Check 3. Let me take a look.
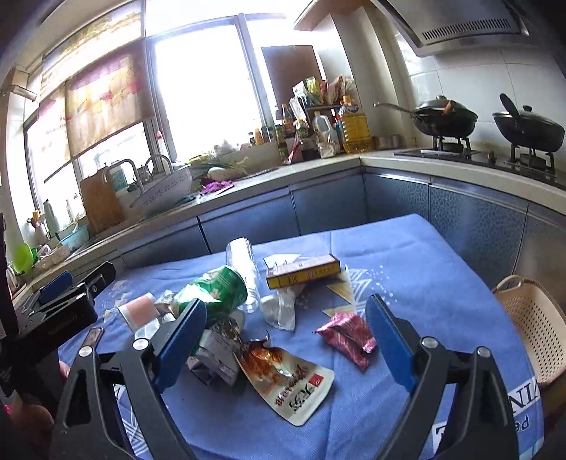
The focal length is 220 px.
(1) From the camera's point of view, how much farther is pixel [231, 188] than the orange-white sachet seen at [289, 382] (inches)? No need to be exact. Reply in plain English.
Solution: Estimated 25 inches.
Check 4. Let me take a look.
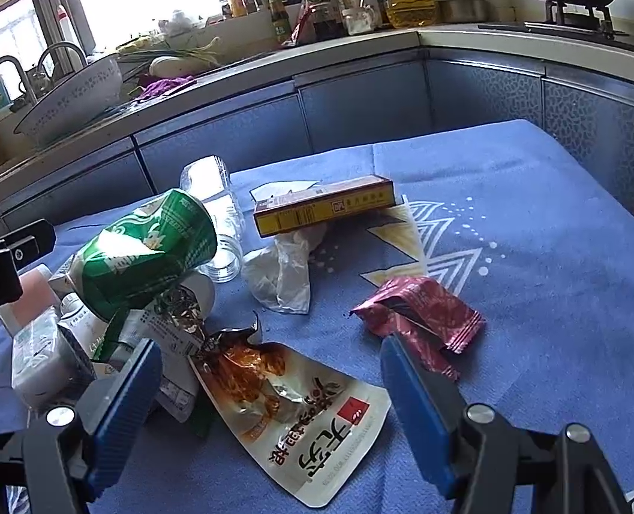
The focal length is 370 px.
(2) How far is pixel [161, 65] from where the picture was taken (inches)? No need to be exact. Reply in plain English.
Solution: Close to 38 inches.
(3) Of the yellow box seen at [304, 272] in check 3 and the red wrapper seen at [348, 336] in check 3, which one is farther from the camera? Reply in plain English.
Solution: It would be the yellow box.
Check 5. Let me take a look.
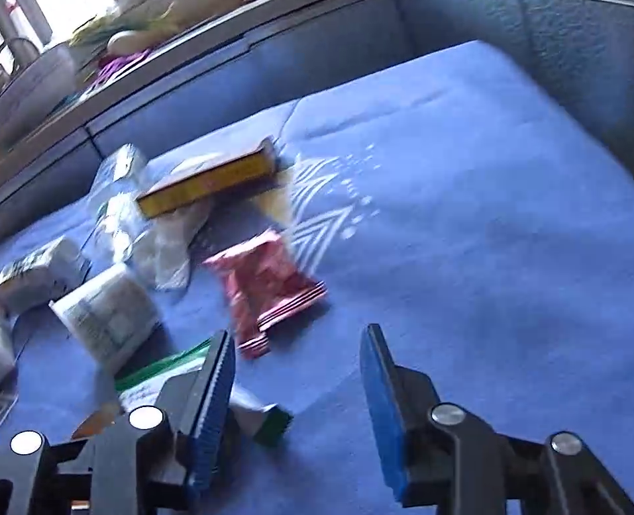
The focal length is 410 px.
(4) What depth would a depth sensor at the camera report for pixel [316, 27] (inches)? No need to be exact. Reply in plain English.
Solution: Its depth is about 31 inches.
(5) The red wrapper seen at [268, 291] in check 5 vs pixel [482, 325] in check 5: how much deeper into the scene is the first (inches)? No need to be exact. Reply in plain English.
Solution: The red wrapper seen at [268, 291] in check 5 is 2 inches farther back.
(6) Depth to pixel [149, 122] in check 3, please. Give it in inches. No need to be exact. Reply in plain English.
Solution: It's roughly 41 inches from the lens.
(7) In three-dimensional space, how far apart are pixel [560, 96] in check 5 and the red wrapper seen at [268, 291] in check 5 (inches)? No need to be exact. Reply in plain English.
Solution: I get 25 inches.
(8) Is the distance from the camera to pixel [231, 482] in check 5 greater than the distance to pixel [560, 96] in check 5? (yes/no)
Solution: No
